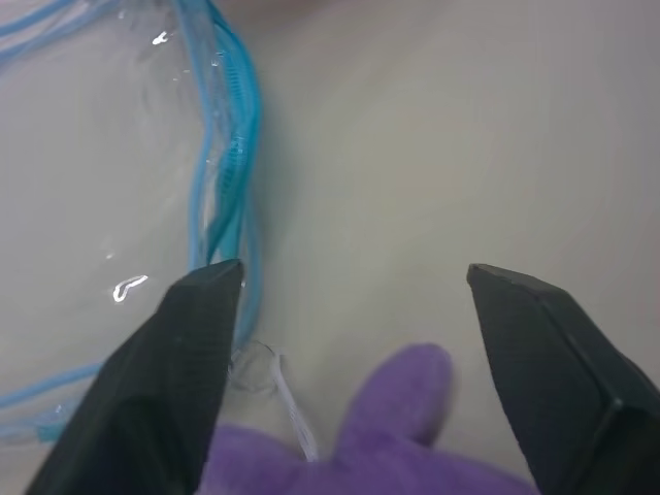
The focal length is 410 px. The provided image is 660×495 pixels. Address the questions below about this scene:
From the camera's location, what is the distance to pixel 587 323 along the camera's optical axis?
0.221 feet

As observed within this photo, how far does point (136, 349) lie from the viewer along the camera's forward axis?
64 millimetres

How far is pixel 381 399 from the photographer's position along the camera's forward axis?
0.129m

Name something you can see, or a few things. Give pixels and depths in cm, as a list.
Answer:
- purple plush bunny (392, 434): 12.0 cm

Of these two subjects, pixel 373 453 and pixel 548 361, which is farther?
pixel 373 453

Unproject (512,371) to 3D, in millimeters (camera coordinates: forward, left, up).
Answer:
(80, -36, -24)

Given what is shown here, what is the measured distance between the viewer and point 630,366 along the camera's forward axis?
2.39 inches

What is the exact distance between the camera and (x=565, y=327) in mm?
66

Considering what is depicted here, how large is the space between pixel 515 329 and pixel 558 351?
0.012 meters

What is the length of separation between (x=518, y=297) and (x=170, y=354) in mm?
63

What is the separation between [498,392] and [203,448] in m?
0.060

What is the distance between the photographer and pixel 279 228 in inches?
6.88

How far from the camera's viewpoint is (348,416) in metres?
0.129

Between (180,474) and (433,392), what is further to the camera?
(433,392)

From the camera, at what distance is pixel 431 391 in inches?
4.94

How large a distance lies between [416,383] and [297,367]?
0.139 feet

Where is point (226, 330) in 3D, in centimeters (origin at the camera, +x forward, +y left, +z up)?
(8.6, 2.2, -1.7)

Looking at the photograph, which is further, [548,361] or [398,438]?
[398,438]
